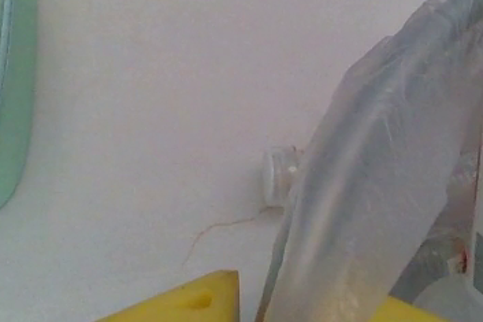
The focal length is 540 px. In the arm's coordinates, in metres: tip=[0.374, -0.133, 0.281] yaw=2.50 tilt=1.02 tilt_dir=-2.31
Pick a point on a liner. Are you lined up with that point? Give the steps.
Liner: pixel (359, 182)
Where the gripper would land if lowered vertically: (265, 299)
Error right in the picture ≈ 0.009 m
Error up in the picture ≈ 0.011 m
Picture right, in the arm's axes = (cos(yaw), sin(yaw)) = (cos(2.50), sin(2.50)) = (-0.801, 0.598)
Picture up, in the arm's axes = (-sin(yaw), cos(yaw)) = (-0.598, -0.801)
Move = error right * picture right + error up * picture up = 0.009 * (-0.801, 0.598) + 0.011 * (-0.598, -0.801) = (-0.014, -0.003) m
Target = tip + move = (0.374, -0.133) + (-0.014, -0.003) = (0.360, -0.136) m
Distance to move = sqrt((-0.014)^2 + (-0.003)^2) = 0.014 m
Lined up (within 0.02 m)? 0.014 < 0.02, so yes
